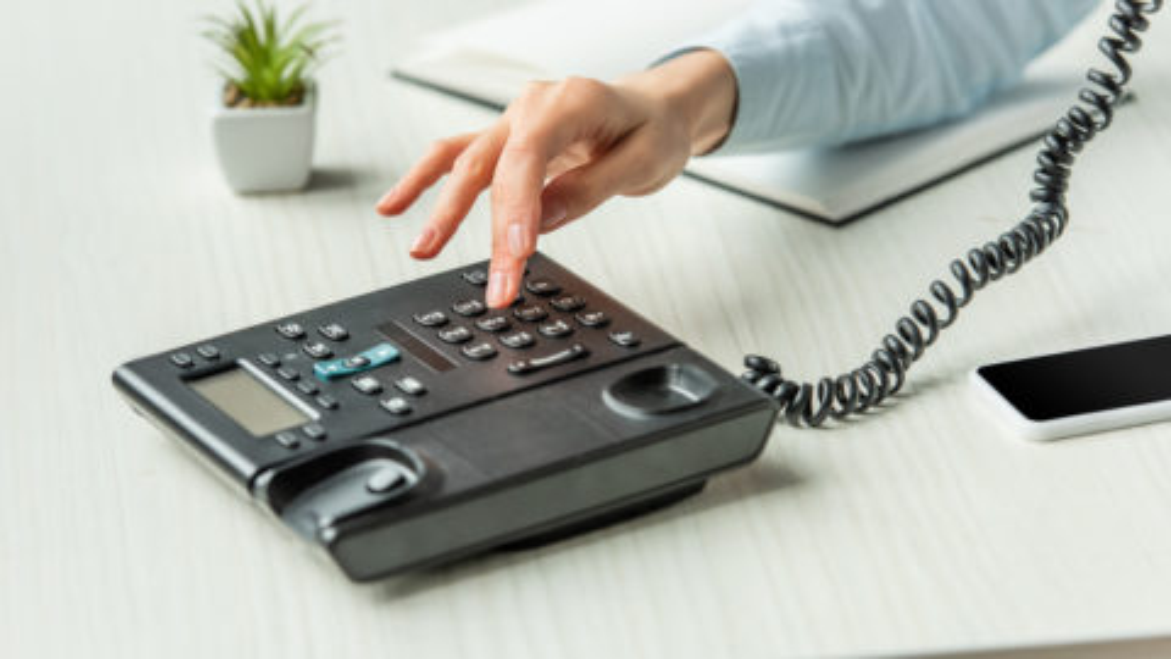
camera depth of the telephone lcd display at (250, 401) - 1.31 m
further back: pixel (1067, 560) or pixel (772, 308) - pixel (772, 308)
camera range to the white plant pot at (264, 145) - 1.64 m
